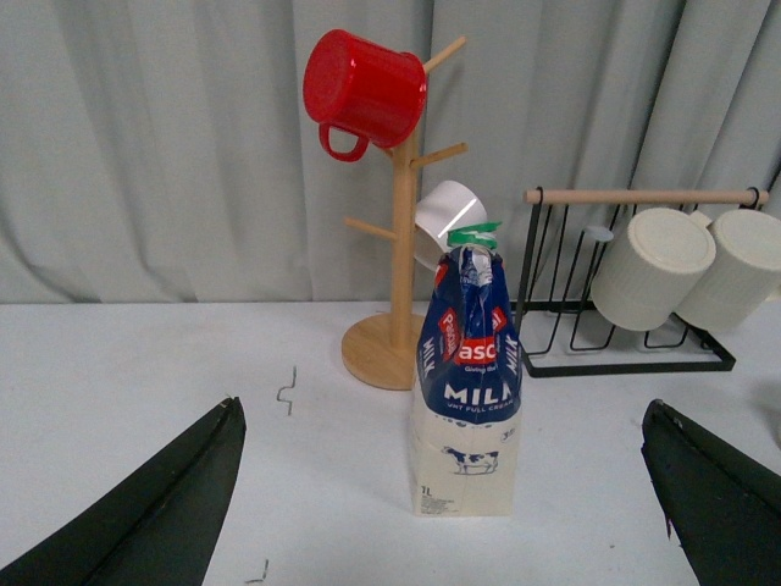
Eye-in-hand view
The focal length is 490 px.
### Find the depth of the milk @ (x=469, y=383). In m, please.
Roughly 0.278 m from the viewpoint.

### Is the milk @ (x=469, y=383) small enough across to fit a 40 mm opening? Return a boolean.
false

